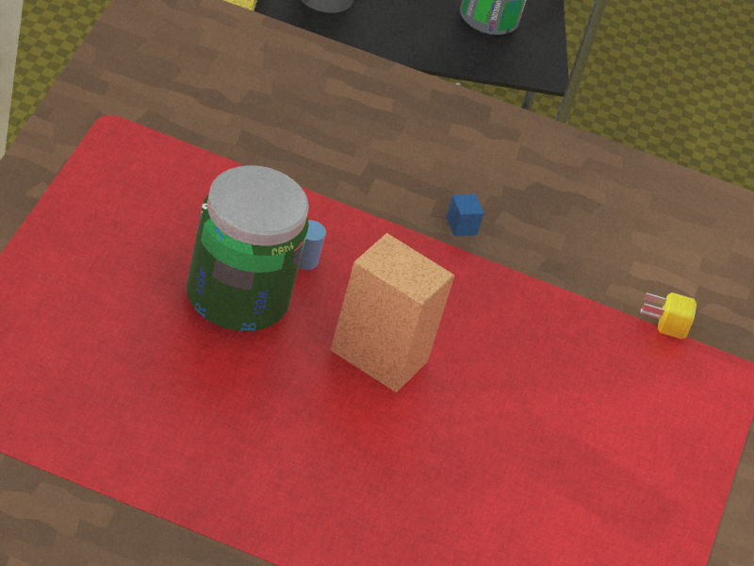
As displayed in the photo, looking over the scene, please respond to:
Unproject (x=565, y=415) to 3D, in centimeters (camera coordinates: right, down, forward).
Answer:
(14.3, 10.1, 179.6)

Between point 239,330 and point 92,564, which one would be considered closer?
point 92,564

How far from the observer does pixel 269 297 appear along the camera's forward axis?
1.764m

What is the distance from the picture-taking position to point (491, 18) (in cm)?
297.7

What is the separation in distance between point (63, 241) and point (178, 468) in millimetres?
237

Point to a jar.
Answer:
(248, 248)

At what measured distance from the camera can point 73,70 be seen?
1.965 m

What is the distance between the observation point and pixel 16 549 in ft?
5.261

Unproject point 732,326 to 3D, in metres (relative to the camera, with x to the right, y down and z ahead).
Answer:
(0.286, 0.035, 1.904)

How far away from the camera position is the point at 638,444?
5.870 ft

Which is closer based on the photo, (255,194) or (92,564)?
(92,564)

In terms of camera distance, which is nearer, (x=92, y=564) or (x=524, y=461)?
(x=92, y=564)

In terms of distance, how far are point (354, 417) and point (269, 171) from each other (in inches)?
7.64

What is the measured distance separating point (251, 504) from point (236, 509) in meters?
0.013

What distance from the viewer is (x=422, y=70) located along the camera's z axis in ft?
9.598

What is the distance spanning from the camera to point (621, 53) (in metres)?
3.439

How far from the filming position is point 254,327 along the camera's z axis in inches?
70.18

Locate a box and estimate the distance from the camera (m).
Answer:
[391,311], 1.733 m

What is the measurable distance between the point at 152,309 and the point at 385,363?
182 mm
